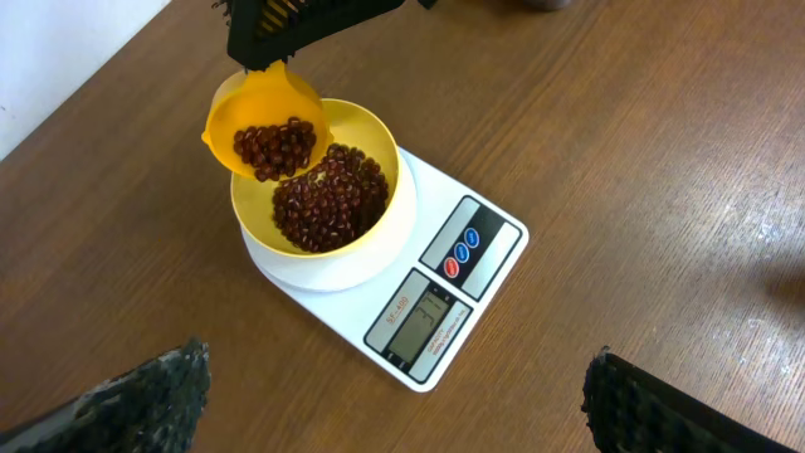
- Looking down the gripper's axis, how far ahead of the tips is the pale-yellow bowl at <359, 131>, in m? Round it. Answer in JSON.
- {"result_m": 0.24}
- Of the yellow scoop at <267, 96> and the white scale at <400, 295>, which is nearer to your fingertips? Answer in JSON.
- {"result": "yellow scoop"}
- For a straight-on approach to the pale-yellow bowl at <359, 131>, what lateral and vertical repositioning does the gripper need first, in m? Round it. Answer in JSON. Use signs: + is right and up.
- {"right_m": -0.03, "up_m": 0.00}
